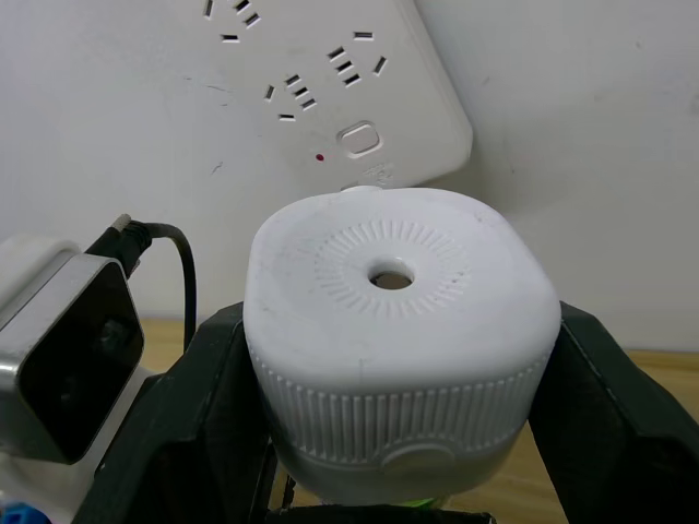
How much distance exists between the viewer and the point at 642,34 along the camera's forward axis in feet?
0.545

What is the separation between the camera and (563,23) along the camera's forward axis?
172mm

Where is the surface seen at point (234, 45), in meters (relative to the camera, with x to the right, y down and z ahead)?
(-0.050, -0.094, 0.180)

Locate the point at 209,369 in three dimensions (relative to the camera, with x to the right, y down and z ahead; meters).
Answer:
(-0.022, 0.017, 0.067)

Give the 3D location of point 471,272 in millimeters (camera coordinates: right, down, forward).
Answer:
(22, 2, 78)

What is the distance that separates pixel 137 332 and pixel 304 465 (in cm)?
7.0

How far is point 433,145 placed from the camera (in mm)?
201

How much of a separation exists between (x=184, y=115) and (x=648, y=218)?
0.954 ft

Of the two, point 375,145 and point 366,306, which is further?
point 375,145

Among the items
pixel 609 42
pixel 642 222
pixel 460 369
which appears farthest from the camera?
pixel 642 222

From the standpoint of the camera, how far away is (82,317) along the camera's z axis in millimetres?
93

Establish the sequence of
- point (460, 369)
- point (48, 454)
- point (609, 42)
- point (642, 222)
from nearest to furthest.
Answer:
point (460, 369)
point (48, 454)
point (609, 42)
point (642, 222)

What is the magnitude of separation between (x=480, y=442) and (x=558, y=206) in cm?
19.8

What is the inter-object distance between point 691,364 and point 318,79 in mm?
281

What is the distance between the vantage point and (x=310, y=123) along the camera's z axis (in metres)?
0.200

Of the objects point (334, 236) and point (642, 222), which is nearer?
point (334, 236)

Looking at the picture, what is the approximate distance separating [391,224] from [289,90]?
12.5 cm

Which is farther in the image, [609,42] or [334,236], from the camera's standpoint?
[609,42]

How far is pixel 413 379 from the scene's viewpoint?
0.061 m

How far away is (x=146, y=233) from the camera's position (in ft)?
0.445

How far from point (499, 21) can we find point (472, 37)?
12 millimetres

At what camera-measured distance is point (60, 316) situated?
0.086 m

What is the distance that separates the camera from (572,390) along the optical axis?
0.228ft
